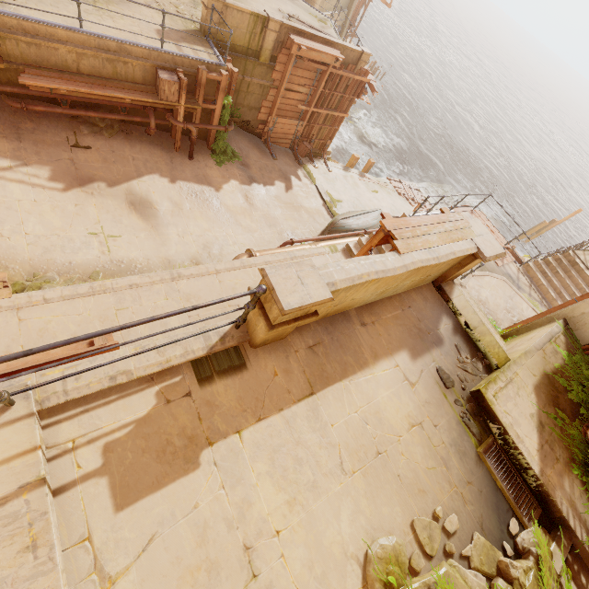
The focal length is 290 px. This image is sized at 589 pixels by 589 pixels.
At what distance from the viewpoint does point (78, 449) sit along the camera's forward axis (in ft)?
8.48

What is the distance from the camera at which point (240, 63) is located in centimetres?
1201

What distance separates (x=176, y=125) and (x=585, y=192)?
84.2m

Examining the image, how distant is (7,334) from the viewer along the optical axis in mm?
5605

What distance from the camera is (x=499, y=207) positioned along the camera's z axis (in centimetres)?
3638

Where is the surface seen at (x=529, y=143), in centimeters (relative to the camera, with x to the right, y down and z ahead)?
(5105, -3287, 6394)

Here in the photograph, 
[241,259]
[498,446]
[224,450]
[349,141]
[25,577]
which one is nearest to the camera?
[25,577]

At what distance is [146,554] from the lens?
2430 millimetres

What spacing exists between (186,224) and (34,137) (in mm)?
4629

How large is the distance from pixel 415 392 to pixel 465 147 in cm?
5065

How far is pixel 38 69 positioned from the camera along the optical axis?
314 inches

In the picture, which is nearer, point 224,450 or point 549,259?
point 224,450

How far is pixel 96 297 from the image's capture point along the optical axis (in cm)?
658

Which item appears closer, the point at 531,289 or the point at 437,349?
the point at 437,349

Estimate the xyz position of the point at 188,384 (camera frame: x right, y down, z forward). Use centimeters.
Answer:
(-116, 98, 321)

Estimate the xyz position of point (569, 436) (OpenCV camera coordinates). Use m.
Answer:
(4.72, 2.44, 5.06)

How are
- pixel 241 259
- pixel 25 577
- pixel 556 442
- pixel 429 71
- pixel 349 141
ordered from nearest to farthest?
pixel 25 577 < pixel 556 442 < pixel 241 259 < pixel 349 141 < pixel 429 71

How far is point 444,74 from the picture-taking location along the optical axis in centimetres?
6400

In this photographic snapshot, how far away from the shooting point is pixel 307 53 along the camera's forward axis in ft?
40.3

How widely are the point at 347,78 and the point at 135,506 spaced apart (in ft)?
58.9

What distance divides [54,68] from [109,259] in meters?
5.54

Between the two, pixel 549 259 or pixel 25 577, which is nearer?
pixel 25 577

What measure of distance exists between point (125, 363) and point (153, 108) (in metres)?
10.5
